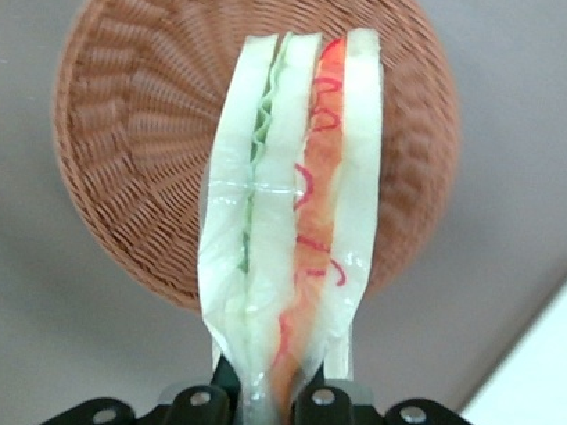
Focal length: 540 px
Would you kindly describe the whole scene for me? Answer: A sandwich in clear plastic, with pale bread and green and orange-red layers, is held up close to the camera by a black gripper. Behind it, a round brown woven basket rests on a plain grey surface. A white area shows in the lower right corner.
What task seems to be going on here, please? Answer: Moving a sandwich to or from a basket
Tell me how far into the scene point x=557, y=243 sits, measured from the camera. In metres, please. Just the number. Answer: 0.427
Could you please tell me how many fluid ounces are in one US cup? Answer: 8 fluid ounces
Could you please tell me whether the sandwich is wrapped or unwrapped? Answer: Wrapped in clear plastic
